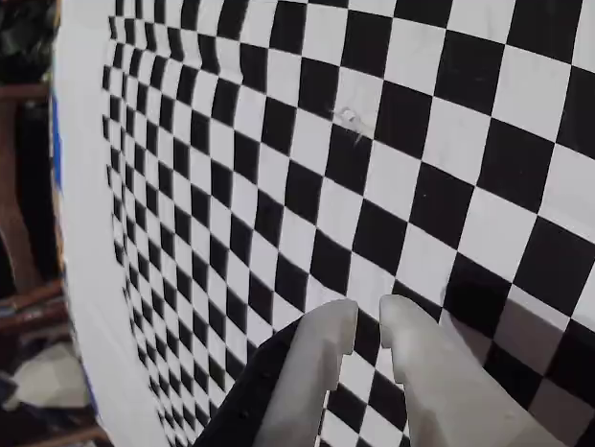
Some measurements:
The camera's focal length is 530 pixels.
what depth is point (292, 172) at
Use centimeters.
20.2 cm

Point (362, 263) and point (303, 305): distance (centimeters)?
4.5 cm

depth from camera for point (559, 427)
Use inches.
5.0 in

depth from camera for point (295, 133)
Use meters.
0.197 m

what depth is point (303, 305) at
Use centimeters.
21.6 cm

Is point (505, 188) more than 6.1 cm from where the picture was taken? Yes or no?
yes

